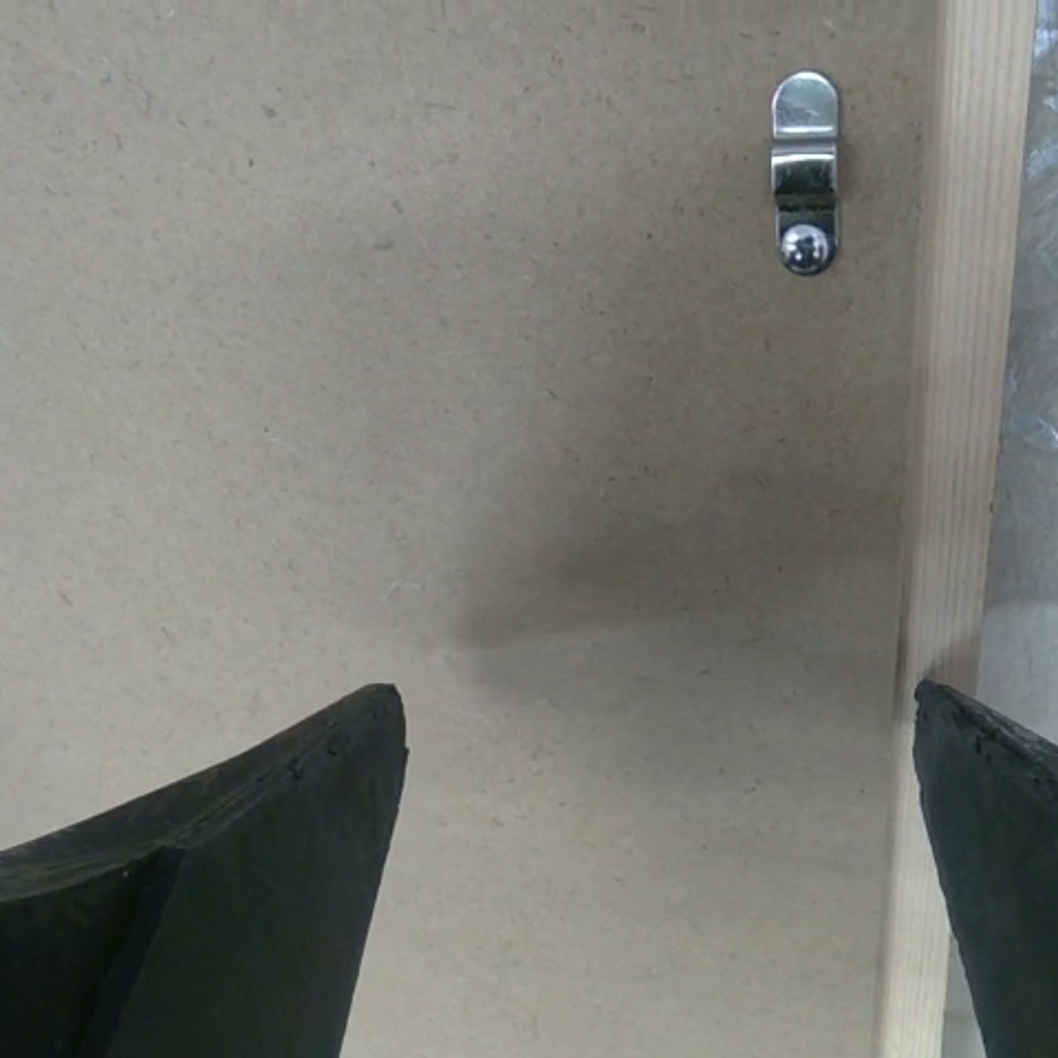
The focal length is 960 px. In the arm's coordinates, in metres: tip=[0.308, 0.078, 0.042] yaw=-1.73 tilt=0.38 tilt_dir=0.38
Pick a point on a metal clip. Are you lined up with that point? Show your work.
Metal clip: at (805, 104)
Where the gripper would land: (684, 636)
Offset right in the picture ≈ 0.015 m
Offset up in the picture ≈ 0.084 m
Picture right, in the arm's axes = (cos(yaw), sin(yaw)) = (cos(-1.73), sin(-1.73)) = (-0.159, -0.987)
Picture up, in the arm's axes = (-sin(yaw), cos(yaw)) = (0.987, -0.159)
Move = offset right × picture right + offset up × picture up = 0.015 × (-0.159, -0.987) + 0.084 × (0.987, -0.159) = (0.081, -0.028) m
Goal = tip + move = (0.308, 0.078) + (0.081, -0.028) = (0.389, 0.050) m
Length of the move = √(0.081² + (-0.028)²) = 0.086 m
Lined up (within 0.02 m)? 0.086 ≥ 0.02, so no
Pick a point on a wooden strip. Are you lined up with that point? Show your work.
Wooden strip: at (979, 258)
Where the gripper would land: (684, 636)
Offset right in the picture ≈ 0.040 m
Offset up in the picture ≈ 0.066 m
Picture right, in the arm's axes = (cos(yaw), sin(yaw)) = (cos(-1.73), sin(-1.73)) = (-0.159, -0.987)
Picture up, in the arm's axes = (-sin(yaw), cos(yaw)) = (0.987, -0.159)
Move = offset right × picture right + offset up × picture up = 0.040 × (-0.159, -0.987) + 0.066 × (0.987, -0.159) = (0.059, -0.050) m
Goal = tip + move = (0.308, 0.078) + (0.059, -0.050) = (0.367, 0.028) m
Length of the move = √(0.059² + (-0.050)²) = 0.077 m
Lined up (within 0.02 m)? 0.077 ≥ 0.02, so no
